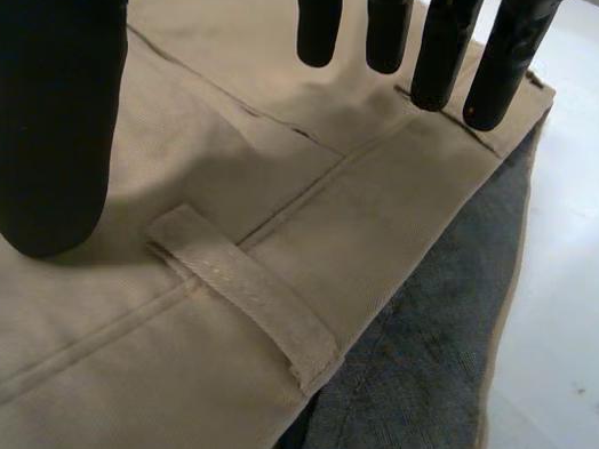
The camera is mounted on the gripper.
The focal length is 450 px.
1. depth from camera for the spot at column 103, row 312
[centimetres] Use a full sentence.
The camera is separated from the spot at column 103, row 312 by 11.1 cm.
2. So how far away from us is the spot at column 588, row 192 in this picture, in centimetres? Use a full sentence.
Seen from the camera, the spot at column 588, row 192 lies at a depth of 21.3 cm.
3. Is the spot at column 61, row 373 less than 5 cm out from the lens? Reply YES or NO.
NO
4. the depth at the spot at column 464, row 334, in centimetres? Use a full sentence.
The distance from the camera to the spot at column 464, row 334 is 14.0 cm.
